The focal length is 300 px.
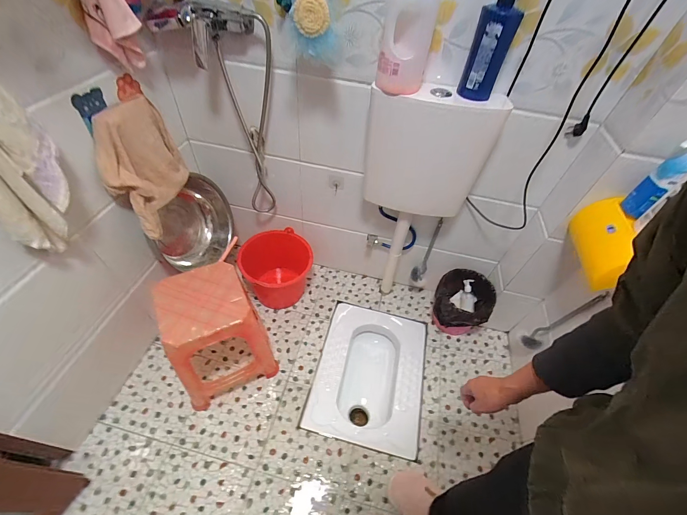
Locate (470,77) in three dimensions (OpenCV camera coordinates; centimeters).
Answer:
(32.4, -45.7, 76.5)

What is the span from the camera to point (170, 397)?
1.108 metres

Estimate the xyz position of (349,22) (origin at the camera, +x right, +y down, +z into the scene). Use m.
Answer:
(0.015, -0.623, 0.798)

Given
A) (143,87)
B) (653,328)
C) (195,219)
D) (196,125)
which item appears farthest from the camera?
(195,219)

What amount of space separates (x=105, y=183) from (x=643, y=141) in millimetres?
1390

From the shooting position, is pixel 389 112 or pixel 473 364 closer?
pixel 389 112

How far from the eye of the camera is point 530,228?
1118 mm

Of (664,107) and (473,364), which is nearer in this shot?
(664,107)

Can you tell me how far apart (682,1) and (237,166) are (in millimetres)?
1320

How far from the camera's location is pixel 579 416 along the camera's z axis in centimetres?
38.7

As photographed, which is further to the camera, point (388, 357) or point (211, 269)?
point (388, 357)

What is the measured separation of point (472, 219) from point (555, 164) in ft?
1.080

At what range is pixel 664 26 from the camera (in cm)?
68.4

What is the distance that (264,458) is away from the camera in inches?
40.47

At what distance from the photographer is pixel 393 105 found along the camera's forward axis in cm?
83.6

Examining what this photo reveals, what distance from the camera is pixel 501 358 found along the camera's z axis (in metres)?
1.315

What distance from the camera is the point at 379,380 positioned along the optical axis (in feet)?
4.520

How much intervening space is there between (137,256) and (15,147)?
0.451 metres

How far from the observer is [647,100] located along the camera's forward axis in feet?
2.305

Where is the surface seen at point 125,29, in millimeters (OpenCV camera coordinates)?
(-527, -553, 728)

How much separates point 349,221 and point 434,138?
533mm

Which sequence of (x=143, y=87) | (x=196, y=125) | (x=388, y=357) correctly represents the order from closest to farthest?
1. (x=143, y=87)
2. (x=196, y=125)
3. (x=388, y=357)

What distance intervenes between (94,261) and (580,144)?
1.484m
